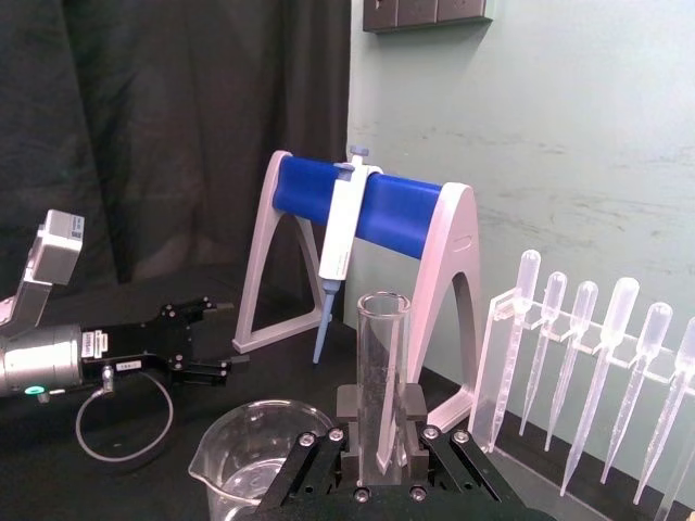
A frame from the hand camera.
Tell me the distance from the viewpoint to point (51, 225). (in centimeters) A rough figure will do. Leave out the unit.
31
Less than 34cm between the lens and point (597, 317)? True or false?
False
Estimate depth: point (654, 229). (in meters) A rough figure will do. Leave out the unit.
0.61
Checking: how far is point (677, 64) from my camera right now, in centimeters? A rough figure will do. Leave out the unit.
54
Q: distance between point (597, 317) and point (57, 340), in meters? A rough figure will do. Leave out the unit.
0.73
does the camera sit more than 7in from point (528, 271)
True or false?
True
